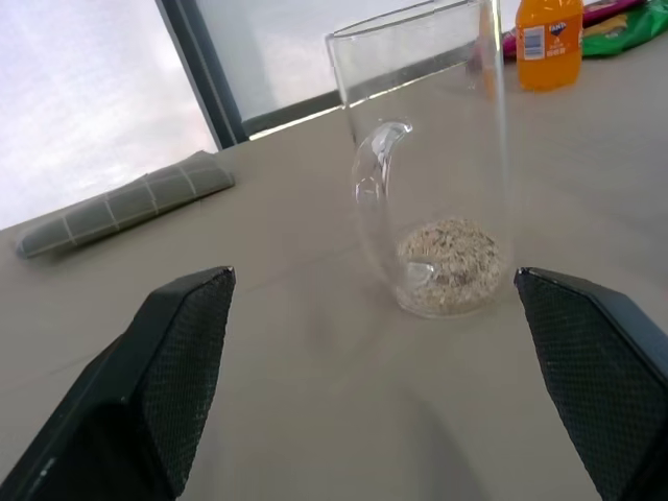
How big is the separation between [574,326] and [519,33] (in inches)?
18.09

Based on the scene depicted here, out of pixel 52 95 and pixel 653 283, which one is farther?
pixel 52 95

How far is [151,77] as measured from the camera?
69.9 cm

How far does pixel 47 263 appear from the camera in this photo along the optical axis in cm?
40.7

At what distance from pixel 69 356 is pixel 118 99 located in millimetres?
588

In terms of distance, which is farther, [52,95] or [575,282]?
[52,95]

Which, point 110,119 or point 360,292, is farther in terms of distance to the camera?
point 110,119

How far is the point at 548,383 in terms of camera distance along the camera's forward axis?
89mm

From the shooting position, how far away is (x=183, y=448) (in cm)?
7.0

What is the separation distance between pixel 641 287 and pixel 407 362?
9.9cm

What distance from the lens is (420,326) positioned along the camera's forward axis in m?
0.182

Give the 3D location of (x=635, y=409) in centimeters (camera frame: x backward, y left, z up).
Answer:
(-6.2, -4.6, -2.4)

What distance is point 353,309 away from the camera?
0.677 ft

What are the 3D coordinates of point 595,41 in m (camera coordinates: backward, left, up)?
(-0.488, -0.314, 0.257)

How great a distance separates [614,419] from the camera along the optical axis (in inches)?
2.62

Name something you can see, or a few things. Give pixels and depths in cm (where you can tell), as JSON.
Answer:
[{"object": "oatmeal", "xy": [450, 252], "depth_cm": 19.8}, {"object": "mug", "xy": [429, 157]}]

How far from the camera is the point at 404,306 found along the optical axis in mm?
197

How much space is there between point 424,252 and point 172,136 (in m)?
0.667
